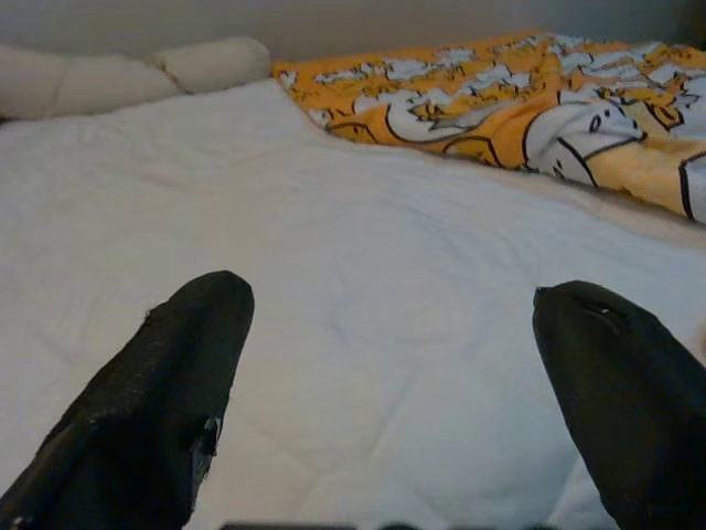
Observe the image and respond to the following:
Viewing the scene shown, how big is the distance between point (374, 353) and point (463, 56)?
1055 mm

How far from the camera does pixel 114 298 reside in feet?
1.474

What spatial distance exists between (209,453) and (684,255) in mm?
486

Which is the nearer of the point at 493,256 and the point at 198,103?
the point at 493,256

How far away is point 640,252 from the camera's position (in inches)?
17.21

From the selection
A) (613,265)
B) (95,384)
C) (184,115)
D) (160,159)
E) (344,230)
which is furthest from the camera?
(184,115)

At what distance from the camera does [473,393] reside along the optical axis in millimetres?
331

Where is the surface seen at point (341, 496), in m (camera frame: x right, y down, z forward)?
(-0.010, 0.148, 0.290)

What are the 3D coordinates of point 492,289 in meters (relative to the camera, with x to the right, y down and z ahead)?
(0.125, 0.022, 0.414)

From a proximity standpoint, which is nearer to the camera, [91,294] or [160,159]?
[91,294]

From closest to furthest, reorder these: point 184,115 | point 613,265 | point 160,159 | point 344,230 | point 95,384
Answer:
1. point 95,384
2. point 613,265
3. point 344,230
4. point 160,159
5. point 184,115

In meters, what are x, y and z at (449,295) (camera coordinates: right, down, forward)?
(0.085, 0.027, 0.413)

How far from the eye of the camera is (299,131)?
32.06 inches

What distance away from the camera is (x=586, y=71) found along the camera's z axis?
944 mm

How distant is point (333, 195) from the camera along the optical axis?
59.2 centimetres

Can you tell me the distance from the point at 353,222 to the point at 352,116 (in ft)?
1.042

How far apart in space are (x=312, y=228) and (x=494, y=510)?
34.2 centimetres

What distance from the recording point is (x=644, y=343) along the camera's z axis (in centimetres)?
7.0

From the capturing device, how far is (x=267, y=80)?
1159 millimetres

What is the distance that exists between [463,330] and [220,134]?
25.94 inches

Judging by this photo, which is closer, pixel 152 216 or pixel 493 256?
pixel 493 256

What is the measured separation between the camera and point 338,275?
1.474 feet

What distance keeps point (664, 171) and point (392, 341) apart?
33.6 cm
